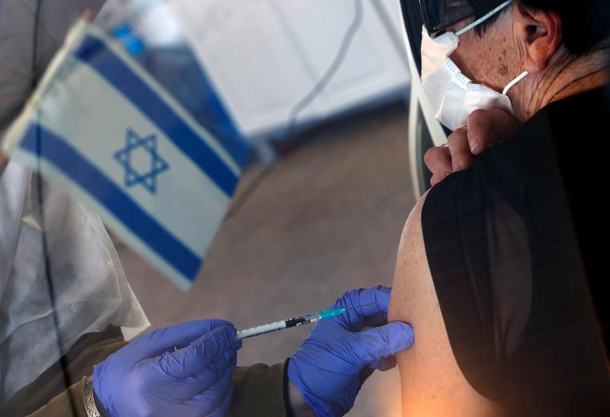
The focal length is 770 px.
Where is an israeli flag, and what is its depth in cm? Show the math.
Position in the image: (128, 152)
Endpoints: (49, 66), (210, 244)
Apparent size = sqrt((210 - 49)^2 + (244 - 66)^2) = 240 px
Physical size: about 18.8 cm
Distance from the camera = focal length * physical size / apparent size = 770 * 18.8 / 240 = 60.3 cm
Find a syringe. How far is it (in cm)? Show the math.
Position in the image: (293, 322)
Endpoints: (235, 337), (373, 303)
Apparent size = sqrt((373 - 235)^2 + (337 - 303)^2) = 142 px
Physical size: about 11.2 cm
Distance from the camera = focal length * physical size / apparent size = 770 * 11.2 / 142 = 60.7 cm
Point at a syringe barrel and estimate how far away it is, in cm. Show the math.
Position in the image: (260, 330)
Endpoints: (235, 336), (285, 324)
Apparent size = sqrt((285 - 235)^2 + (336 - 324)^2) = 51 px
Physical size: about 4.0 cm
Distance from the camera = focal length * physical size / apparent size = 770 * 4.0 / 51 = 60.4 cm
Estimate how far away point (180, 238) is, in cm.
59.7
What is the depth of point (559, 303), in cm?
57.1
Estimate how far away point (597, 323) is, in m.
0.565
